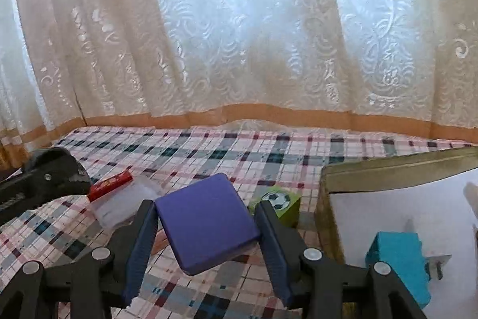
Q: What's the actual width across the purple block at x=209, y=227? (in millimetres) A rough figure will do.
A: Edge to edge, the purple block at x=209, y=227 spans 38 millimeters.
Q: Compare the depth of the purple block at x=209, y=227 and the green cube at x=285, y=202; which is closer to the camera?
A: Of the purple block at x=209, y=227 and the green cube at x=285, y=202, nearest the camera position is the purple block.
